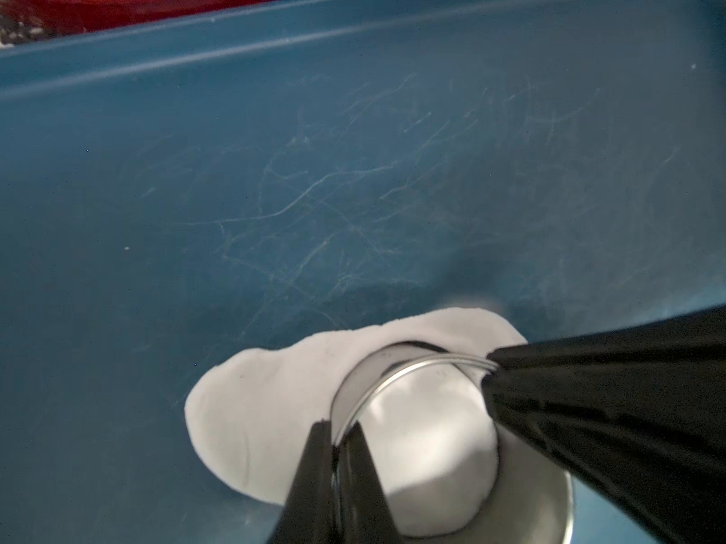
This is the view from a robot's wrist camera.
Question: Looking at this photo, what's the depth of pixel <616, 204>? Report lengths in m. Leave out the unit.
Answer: 0.153

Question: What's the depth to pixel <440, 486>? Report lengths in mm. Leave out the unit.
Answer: 122

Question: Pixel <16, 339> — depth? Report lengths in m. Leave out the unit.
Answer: 0.104

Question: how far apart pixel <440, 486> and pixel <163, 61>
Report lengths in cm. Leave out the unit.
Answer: 19.8

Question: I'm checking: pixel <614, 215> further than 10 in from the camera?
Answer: no

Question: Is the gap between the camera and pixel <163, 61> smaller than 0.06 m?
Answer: no

